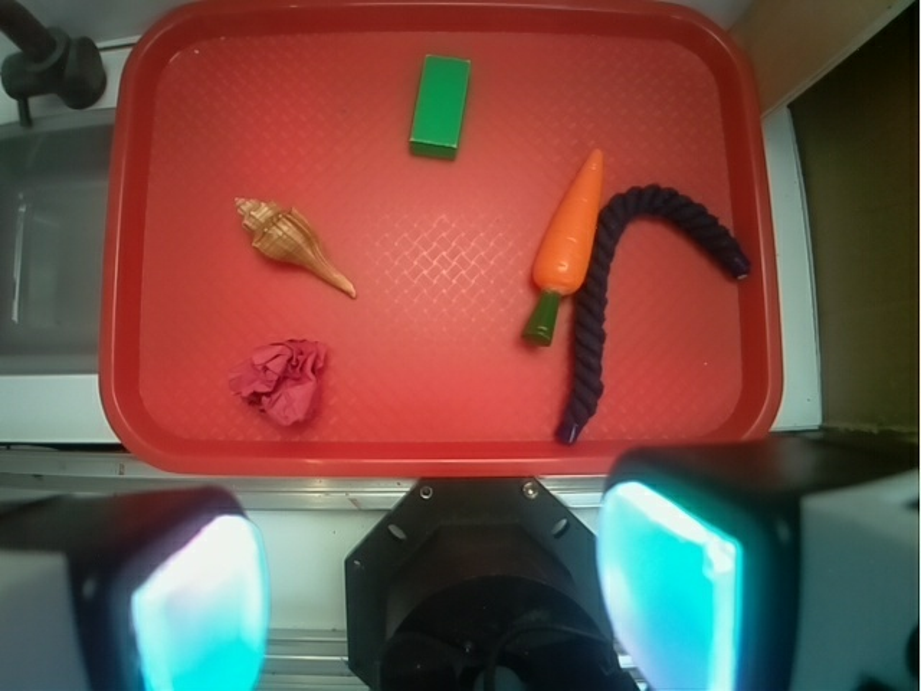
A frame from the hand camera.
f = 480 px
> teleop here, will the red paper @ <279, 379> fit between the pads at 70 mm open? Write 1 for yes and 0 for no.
1
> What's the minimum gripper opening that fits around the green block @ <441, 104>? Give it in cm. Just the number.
3.0
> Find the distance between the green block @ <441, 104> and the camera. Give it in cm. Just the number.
28.3
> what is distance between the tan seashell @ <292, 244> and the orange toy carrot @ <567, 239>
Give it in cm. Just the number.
15.5
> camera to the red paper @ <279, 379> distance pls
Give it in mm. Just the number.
249
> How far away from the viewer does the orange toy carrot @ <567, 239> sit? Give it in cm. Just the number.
27.1
